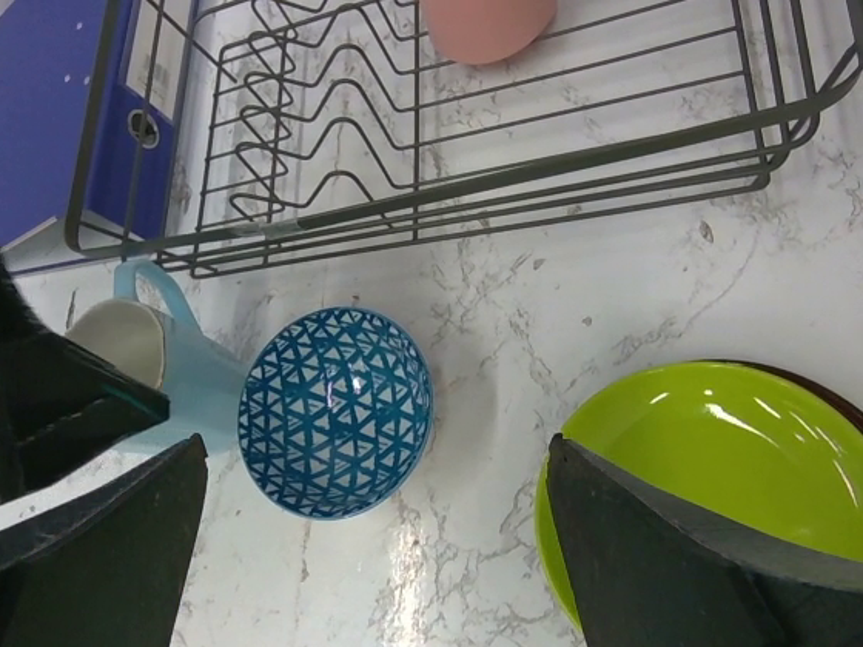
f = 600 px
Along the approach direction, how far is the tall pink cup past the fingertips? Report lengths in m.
About 0.314 metres.

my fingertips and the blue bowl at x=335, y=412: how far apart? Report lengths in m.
About 0.230 metres.

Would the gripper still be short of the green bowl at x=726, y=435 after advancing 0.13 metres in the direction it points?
Nope.

